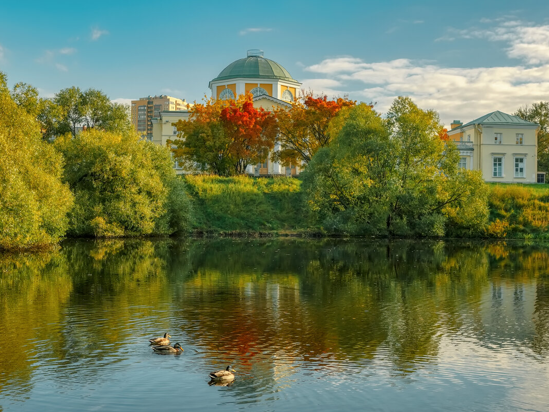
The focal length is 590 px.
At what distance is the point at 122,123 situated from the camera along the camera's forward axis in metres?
62.6

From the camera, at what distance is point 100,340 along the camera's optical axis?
12.7 meters

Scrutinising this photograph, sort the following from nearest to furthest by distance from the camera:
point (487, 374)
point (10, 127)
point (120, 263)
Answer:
point (487, 374) < point (120, 263) < point (10, 127)

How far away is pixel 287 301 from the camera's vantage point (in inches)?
700

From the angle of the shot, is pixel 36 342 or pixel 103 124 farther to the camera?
pixel 103 124

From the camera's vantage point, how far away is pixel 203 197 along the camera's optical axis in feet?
177

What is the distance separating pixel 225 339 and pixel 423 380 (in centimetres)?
445

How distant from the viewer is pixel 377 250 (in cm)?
3558

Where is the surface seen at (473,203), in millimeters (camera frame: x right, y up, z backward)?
(15055, 196, -44193)

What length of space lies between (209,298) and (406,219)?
96.5ft

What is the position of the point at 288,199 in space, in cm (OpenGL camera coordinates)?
(136, 63, -5536)

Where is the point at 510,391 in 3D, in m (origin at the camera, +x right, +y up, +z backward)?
(3.87, -3.04, -9.60)

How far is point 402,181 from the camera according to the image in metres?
44.5

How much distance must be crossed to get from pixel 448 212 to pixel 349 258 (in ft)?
55.1

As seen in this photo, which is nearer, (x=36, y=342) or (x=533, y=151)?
(x=36, y=342)

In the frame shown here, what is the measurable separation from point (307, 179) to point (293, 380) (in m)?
39.2

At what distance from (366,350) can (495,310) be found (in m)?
6.21

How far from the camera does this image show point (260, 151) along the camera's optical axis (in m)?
59.7

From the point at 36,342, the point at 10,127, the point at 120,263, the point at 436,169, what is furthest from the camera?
the point at 436,169

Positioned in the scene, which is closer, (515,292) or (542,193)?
(515,292)

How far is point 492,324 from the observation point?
1470 cm

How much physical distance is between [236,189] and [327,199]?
1174 centimetres

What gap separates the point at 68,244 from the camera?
120 ft
